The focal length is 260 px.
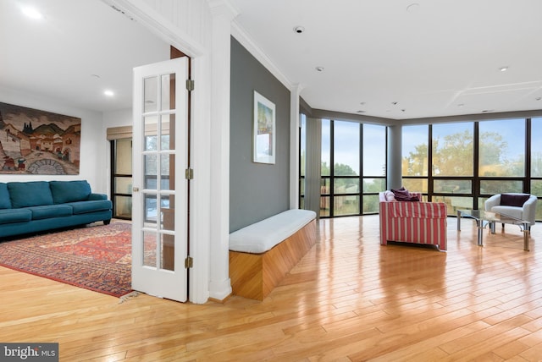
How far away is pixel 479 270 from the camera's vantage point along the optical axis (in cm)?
299

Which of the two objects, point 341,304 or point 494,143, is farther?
point 494,143

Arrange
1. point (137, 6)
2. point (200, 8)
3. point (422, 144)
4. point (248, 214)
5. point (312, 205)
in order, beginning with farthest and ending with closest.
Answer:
point (422, 144) > point (312, 205) > point (248, 214) > point (200, 8) > point (137, 6)

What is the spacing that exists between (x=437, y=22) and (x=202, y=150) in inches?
103

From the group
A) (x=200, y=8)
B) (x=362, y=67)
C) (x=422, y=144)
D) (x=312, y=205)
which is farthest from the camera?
(x=422, y=144)

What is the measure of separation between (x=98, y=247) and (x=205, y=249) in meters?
2.51

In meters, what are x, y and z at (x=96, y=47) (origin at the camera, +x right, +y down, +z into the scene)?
(-2.13, -1.63, 3.17)

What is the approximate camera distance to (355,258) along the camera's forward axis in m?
3.40

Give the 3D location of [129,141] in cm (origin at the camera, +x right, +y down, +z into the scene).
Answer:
(-334, -93, 609)

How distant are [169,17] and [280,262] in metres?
2.30

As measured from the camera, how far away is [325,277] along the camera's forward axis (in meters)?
2.76

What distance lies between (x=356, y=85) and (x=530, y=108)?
4519 millimetres

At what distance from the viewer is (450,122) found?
258 inches

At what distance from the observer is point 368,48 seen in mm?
3117

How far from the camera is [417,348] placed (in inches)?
64.3

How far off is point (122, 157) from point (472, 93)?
24.5 feet

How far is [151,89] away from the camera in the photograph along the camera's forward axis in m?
2.35

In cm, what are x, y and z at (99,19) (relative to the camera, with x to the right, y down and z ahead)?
(-172, -162, 259)

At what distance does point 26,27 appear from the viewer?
2.73 metres

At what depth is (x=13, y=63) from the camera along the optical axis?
11.9 feet

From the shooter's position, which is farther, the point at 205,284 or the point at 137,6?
the point at 205,284

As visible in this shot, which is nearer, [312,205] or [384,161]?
[312,205]

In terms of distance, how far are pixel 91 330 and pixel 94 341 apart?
0.52ft
